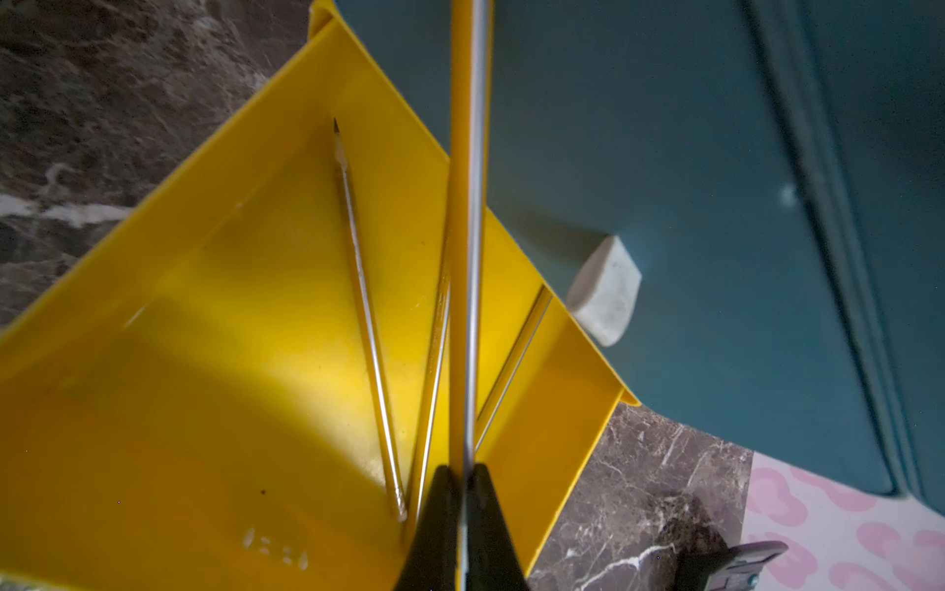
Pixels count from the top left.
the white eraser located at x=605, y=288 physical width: 16 mm
